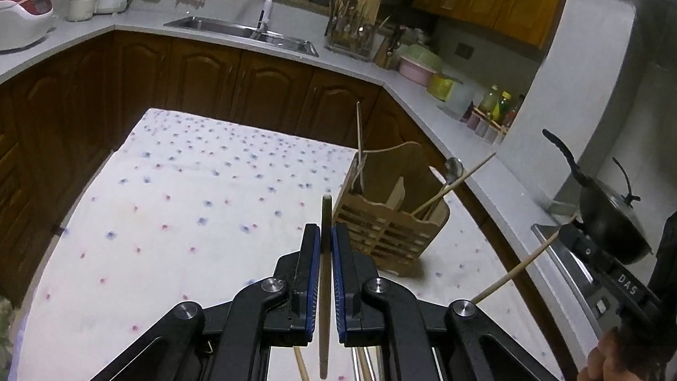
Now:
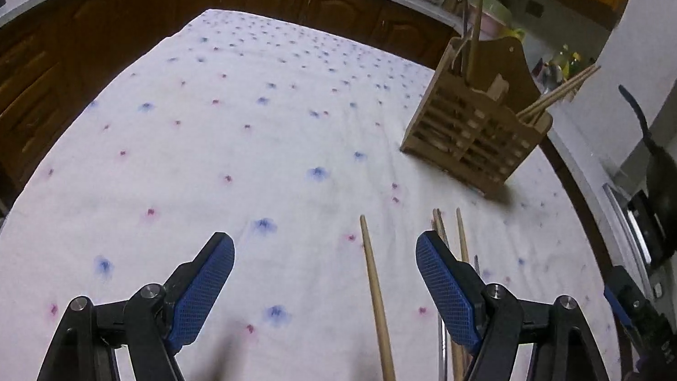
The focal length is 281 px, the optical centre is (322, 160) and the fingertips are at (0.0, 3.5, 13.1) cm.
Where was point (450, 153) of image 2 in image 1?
[361, 249]
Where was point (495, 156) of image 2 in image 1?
[401, 247]
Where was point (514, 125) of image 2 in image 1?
[411, 223]
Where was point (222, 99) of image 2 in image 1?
[169, 223]
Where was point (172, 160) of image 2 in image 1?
[140, 285]
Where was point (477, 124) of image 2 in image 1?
[380, 227]
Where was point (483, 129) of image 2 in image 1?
[386, 230]
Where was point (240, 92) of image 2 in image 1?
[183, 214]
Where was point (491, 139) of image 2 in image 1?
[394, 236]
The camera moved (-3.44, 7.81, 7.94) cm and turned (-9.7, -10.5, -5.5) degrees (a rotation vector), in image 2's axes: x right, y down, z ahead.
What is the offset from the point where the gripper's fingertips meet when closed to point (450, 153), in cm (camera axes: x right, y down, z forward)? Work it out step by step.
Same point in image 1: (361, 249)
Lens distortion: too large to triangulate
Estimated depth ≈ 31.2 cm
Right of the camera ≈ 15.3 cm
Down from the camera ≈ -0.9 cm
Offset = (right, down, depth) - fingertips = (15.3, -0.9, 31.2) - (0.0, 3.5, 13.1) = (15.3, -4.4, 18.1) cm
Between the fingers? no
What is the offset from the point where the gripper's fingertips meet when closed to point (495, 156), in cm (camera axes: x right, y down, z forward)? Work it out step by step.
Same point in image 1: (401, 247)
Lens distortion: too large to triangulate
Estimated depth ≈ 28.6 cm
Right of the camera ≈ 20.4 cm
Down from the camera ≈ -0.4 cm
Offset = (right, down, depth) - fingertips = (20.4, -0.4, 28.6) - (0.0, 3.5, 13.1) = (20.4, -3.9, 15.5) cm
Between the fingers? no
